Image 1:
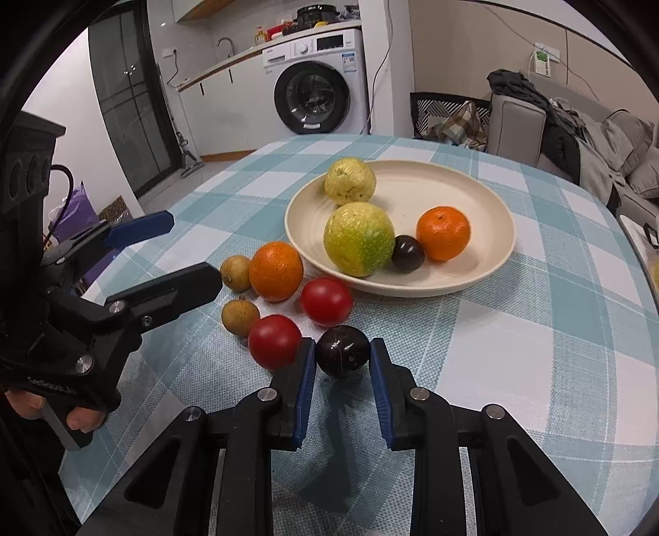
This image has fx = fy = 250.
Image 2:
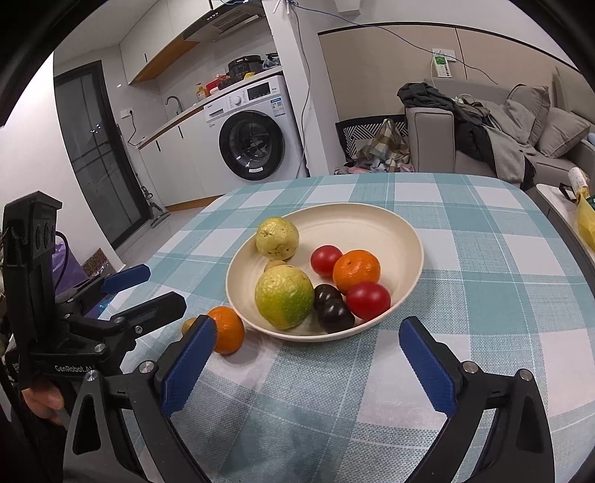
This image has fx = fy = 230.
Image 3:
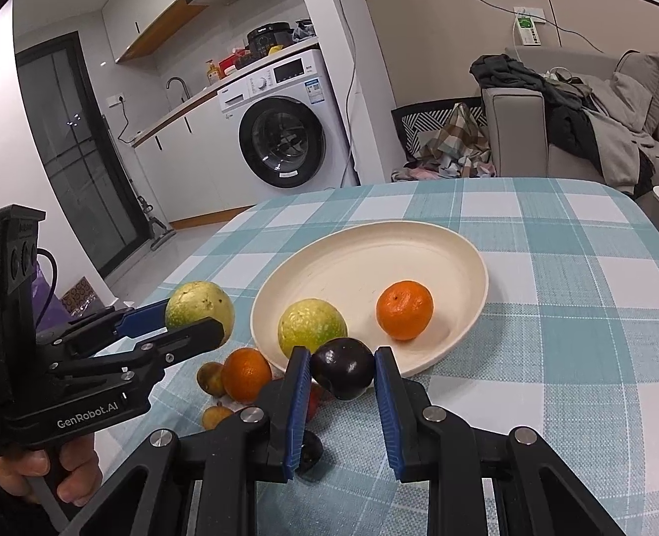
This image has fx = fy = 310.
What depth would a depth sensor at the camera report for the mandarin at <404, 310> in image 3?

Maybe 192mm.

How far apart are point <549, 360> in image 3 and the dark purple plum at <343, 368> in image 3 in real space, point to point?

Somewhere around 148mm.

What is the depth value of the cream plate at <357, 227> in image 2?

About 273mm.

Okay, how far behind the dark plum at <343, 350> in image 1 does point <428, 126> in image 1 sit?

It's 1271mm deeper.

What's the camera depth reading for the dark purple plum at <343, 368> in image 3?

It's roughly 110mm from the lens.

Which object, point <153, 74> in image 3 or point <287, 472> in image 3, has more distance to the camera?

I'd go with point <153, 74> in image 3.

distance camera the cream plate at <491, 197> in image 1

199mm from the camera.

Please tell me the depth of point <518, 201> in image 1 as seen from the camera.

Estimated at 237mm.

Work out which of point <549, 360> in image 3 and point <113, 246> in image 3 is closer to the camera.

Point <549, 360> in image 3 is closer to the camera.

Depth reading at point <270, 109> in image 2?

Depth: 1101mm.

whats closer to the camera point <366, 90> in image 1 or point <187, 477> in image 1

point <187, 477> in image 1

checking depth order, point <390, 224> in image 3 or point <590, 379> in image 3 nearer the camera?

Closer: point <590, 379> in image 3

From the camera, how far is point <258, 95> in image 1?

Point <258, 95> in image 1 sits about 1250mm away.

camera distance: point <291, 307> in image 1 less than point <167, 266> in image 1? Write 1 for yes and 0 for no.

1

